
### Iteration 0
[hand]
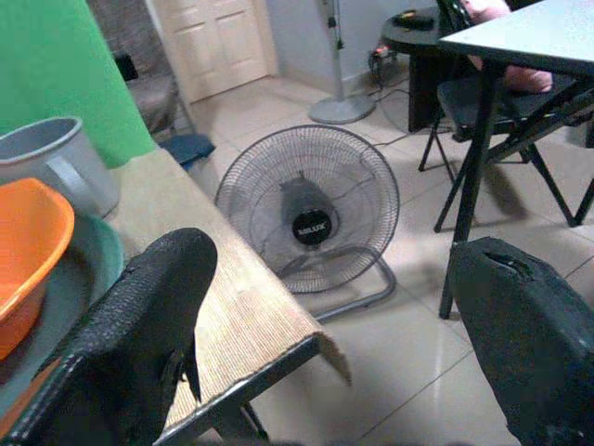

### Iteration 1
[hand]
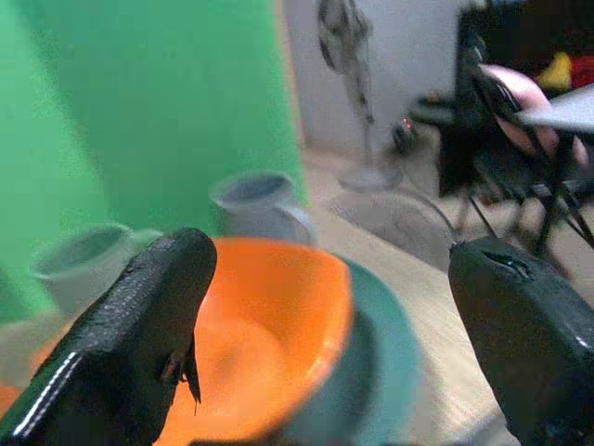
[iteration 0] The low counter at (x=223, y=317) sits 0.23 metres from the camera.
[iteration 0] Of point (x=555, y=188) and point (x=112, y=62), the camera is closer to point (x=112, y=62).
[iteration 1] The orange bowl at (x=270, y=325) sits 0.30 metres from the camera.
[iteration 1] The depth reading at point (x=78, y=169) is 0.36 metres.
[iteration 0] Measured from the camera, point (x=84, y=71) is 0.36 metres away.
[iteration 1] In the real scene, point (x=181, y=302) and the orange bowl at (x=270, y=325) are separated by 0.23 metres, point to point.
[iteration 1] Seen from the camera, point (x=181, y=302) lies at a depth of 0.08 metres.
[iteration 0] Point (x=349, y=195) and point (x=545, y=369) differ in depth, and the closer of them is point (x=545, y=369).
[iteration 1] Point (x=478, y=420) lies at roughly 0.22 metres from the camera.
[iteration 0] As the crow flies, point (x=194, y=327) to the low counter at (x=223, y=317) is 0.15 metres.
